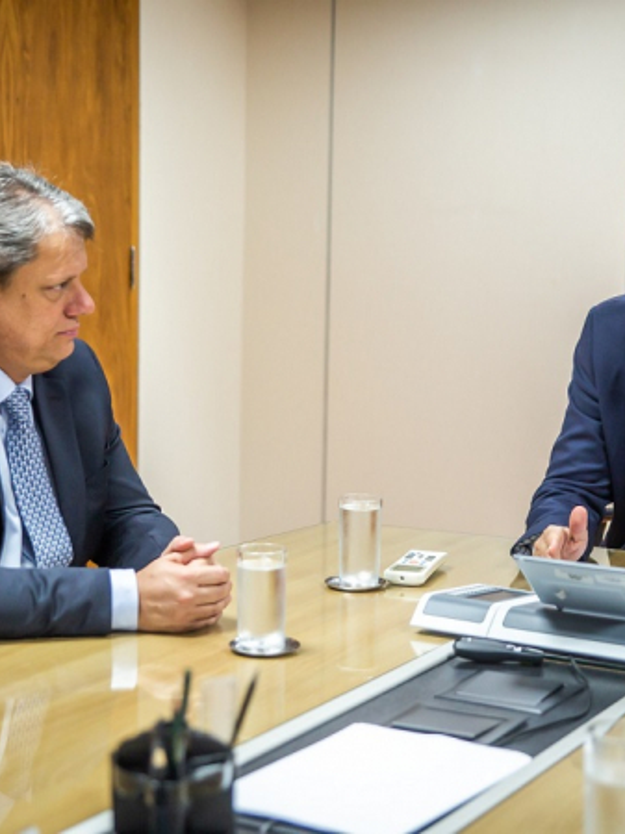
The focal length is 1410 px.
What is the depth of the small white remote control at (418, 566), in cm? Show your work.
Edges: (382, 578), (446, 554)
Real span across the view ≈ 10.7 cm
Span in the image = √((446 - 382)² + (578 - 554)²) = 68 px
Depth = focal length × real span / span in the image = 1410 × 10.7 / 68 = 221.9 cm
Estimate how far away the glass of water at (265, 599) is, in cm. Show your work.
Edges: (265, 542), (264, 657)
Real span across the view ≈ 15.0 cm
Span in the image = √((265 - 264)² + (657 - 542)²) = 115 px
Depth = focal length × real span / span in the image = 1410 × 15.0 / 115 = 183.9 cm
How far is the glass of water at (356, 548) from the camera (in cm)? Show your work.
Edges: (356, 494), (355, 591)
Real span across the view ≈ 15.1 cm
Span in the image = √((356 - 355)² + (591 - 494)²) = 97 px
Depth = focal length × real span / span in the image = 1410 × 15.1 / 97 = 219.5 cm
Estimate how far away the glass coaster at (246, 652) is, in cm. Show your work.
Edges: (230, 649), (300, 646)
Real span across the view ≈ 9.1 cm
Span in the image = √((300 - 230)² + (649 - 646)²) = 70 px
Depth = focal length × real span / span in the image = 1410 × 9.1 / 70 = 183.3 cm
